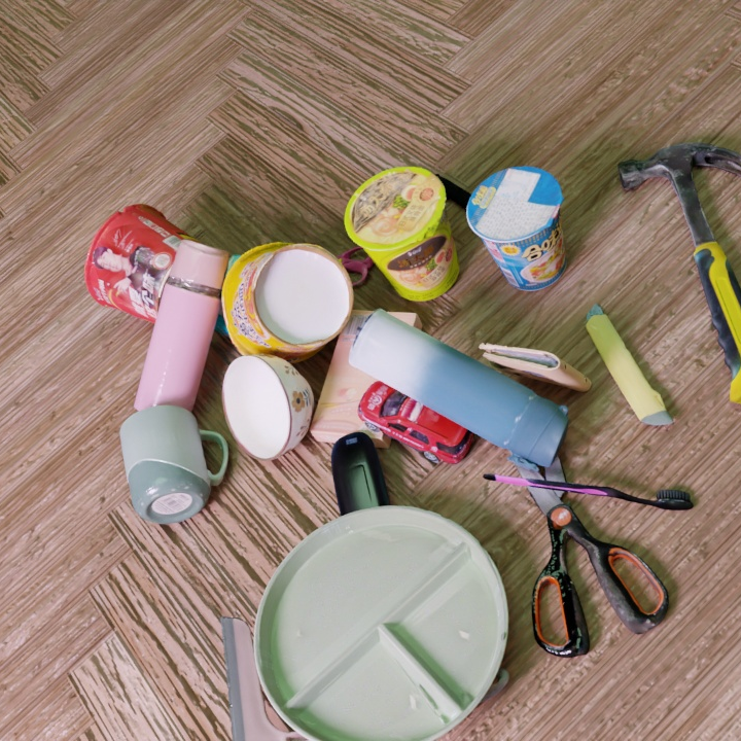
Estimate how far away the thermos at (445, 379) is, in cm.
90.4
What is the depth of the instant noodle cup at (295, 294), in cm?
101.5
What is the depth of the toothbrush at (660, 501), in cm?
86.6
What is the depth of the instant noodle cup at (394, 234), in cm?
103.6
